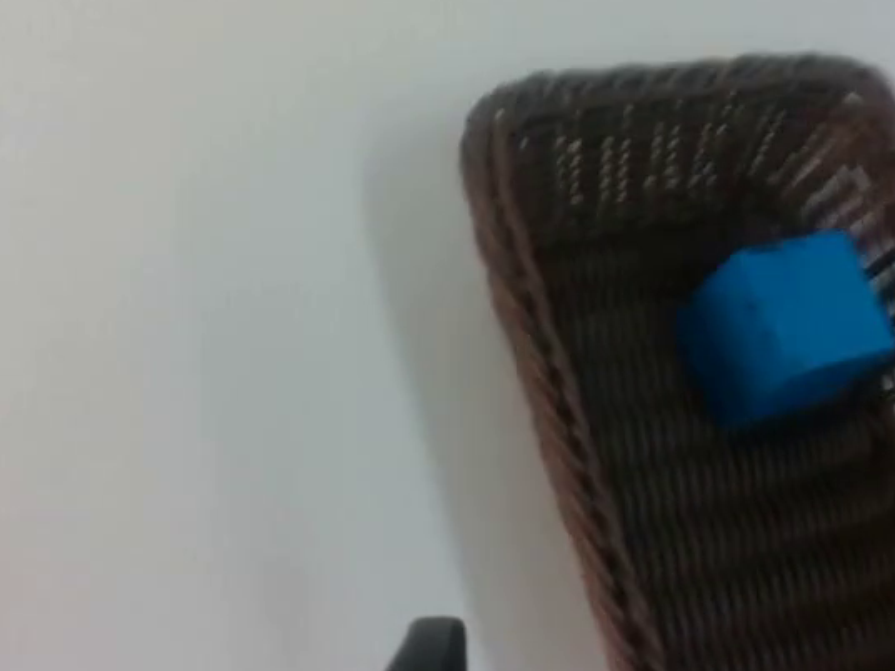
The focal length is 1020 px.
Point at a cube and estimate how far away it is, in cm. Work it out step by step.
Position in the image: (787, 327)
Endpoints: (690, 377), (871, 281)
Size in the image = √((871 − 690)² + (377 − 281)²) = 205 px
Physical size ≈ 7.4 cm
Depth = focal length × physical size ÷ size in the image = 1020 × 7.4 ÷ 205 = 36.8 cm
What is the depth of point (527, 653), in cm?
35.8
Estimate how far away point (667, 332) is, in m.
0.409
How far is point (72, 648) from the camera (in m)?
0.325
